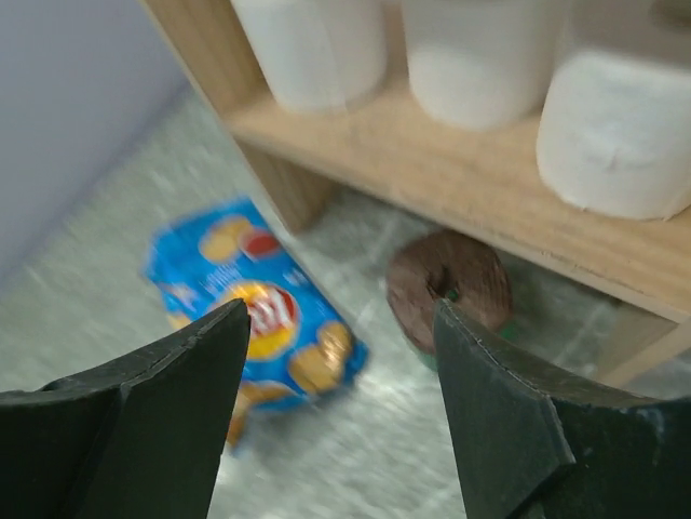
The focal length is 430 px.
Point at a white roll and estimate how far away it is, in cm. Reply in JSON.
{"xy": [320, 49], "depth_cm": 30.9}
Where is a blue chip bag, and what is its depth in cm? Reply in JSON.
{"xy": [221, 254], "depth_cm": 52.3}
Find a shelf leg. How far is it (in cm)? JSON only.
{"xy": [644, 341], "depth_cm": 29.8}
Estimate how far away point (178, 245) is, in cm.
53.1
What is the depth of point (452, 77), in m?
0.287
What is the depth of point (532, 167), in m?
0.294
